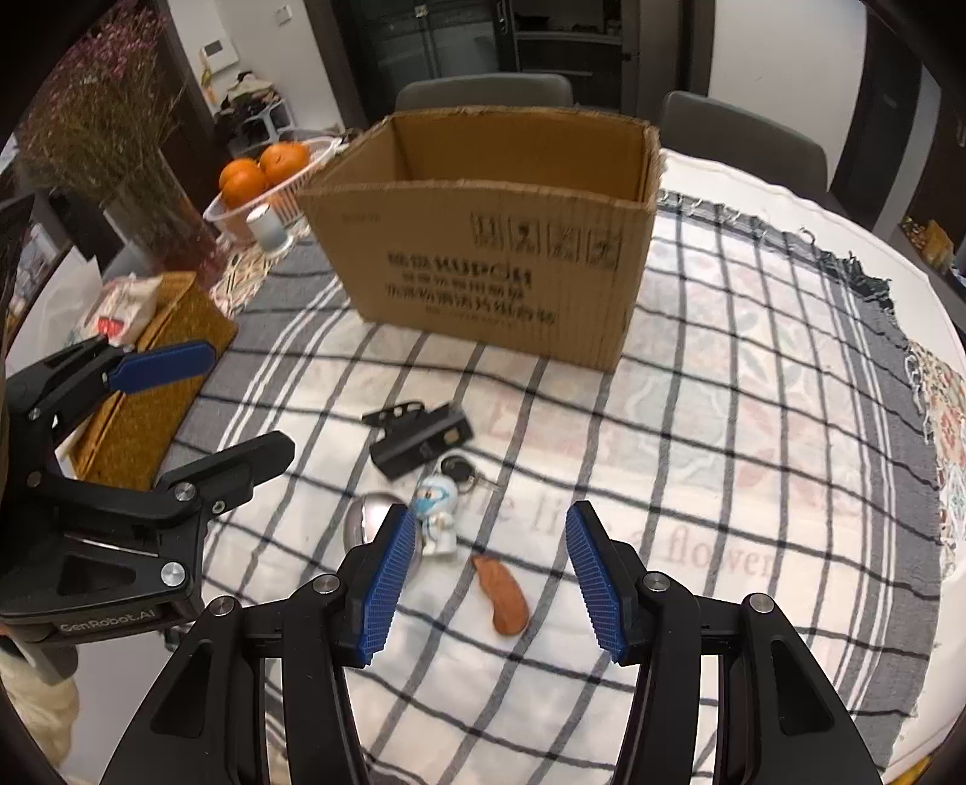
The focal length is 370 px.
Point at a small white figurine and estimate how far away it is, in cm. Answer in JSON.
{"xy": [438, 494], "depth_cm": 22.0}
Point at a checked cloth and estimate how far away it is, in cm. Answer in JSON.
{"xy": [753, 442], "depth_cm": 23.1}
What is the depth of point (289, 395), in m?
0.302
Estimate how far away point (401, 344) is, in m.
0.311
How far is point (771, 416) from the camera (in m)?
0.238
